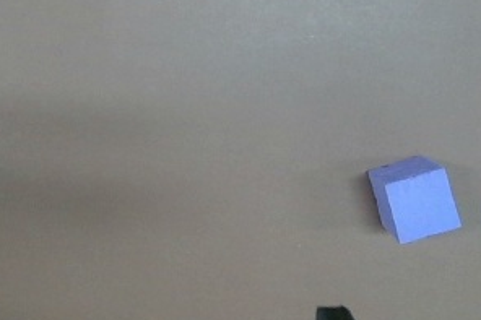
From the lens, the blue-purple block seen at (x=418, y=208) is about 58.2 centimeters away.
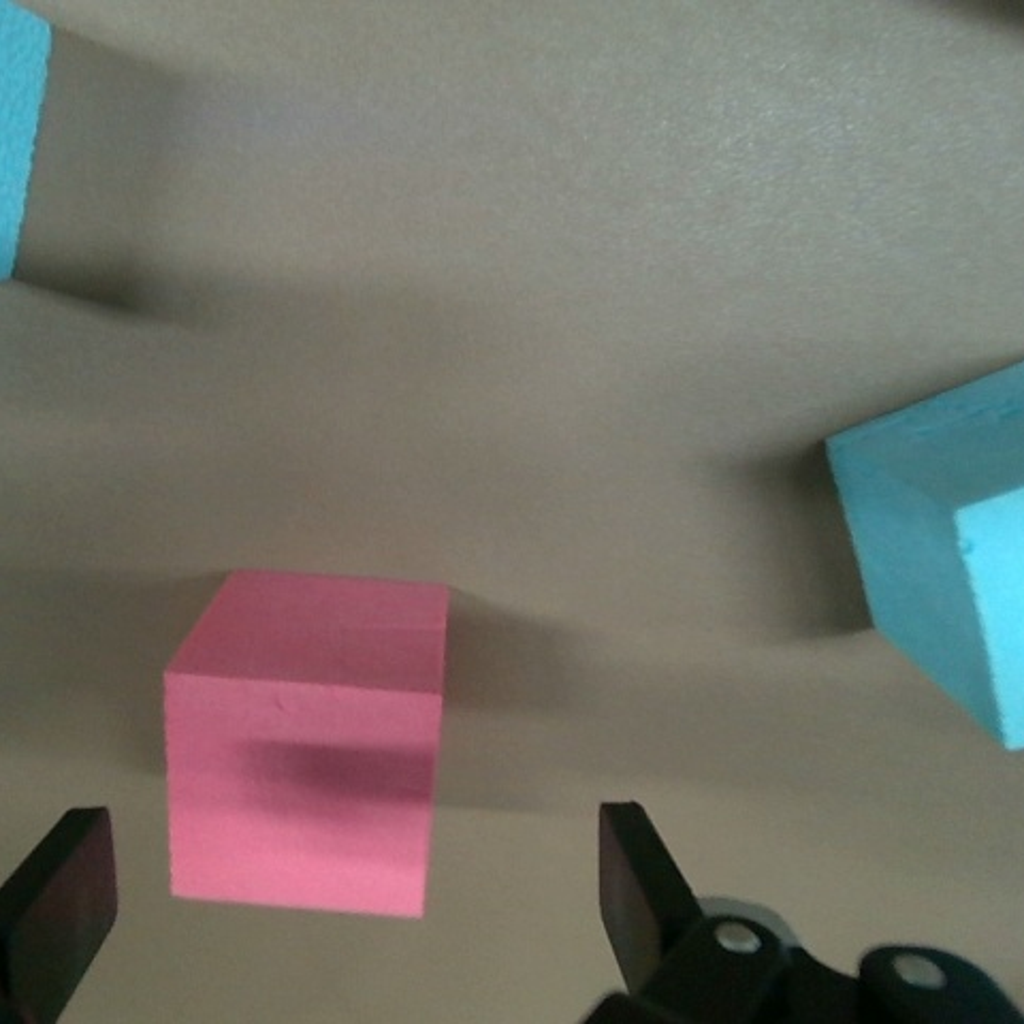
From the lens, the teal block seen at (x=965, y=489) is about 16.1 centimeters away.
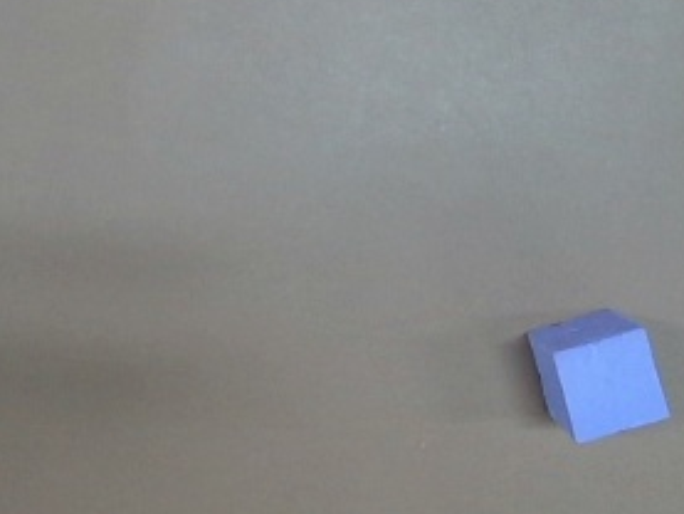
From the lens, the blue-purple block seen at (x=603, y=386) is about 58.1 centimeters away.
